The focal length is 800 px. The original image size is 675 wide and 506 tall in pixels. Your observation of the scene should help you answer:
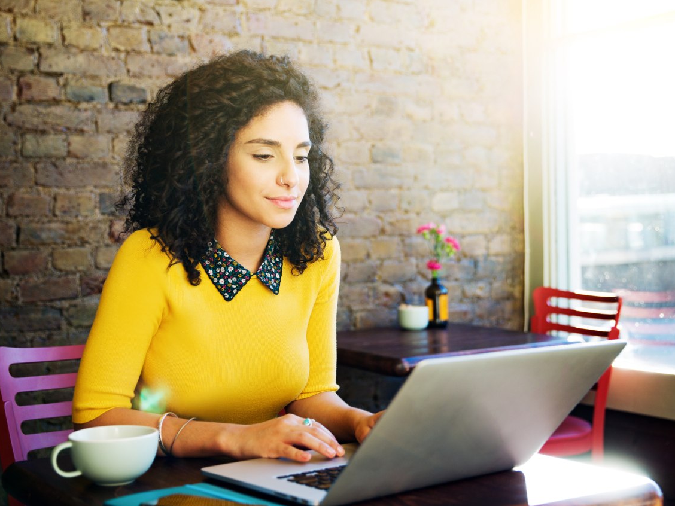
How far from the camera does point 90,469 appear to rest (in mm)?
1103

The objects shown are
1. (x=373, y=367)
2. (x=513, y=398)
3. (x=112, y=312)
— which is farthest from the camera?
(x=373, y=367)

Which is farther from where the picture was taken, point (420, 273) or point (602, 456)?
point (420, 273)

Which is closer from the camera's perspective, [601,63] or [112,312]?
[112,312]

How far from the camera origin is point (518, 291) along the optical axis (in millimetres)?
3825

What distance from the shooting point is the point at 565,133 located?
3.72 meters

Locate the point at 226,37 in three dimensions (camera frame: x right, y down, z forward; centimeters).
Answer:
(-42, -82, 307)

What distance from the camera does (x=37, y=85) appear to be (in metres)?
2.72

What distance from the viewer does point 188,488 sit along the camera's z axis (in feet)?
3.49

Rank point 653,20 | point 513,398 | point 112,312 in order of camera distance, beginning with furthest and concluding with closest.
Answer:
point 653,20
point 112,312
point 513,398

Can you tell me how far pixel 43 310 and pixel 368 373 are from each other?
132 centimetres

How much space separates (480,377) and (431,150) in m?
2.70

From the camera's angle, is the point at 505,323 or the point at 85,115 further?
the point at 505,323

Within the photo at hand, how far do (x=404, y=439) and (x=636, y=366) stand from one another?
262cm

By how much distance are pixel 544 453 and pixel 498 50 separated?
1903 millimetres

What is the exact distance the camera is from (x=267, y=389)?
162 centimetres

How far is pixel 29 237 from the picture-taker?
107 inches

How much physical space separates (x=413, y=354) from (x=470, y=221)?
3.89ft

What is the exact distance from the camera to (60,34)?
2752 mm

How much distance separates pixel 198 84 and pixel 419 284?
198cm

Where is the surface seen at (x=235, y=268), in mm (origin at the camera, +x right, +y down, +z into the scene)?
(-203, 31, 1606)

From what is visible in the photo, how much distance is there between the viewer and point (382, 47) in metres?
3.43

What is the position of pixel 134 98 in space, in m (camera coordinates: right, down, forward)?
(-0.73, -0.55, 2.89)
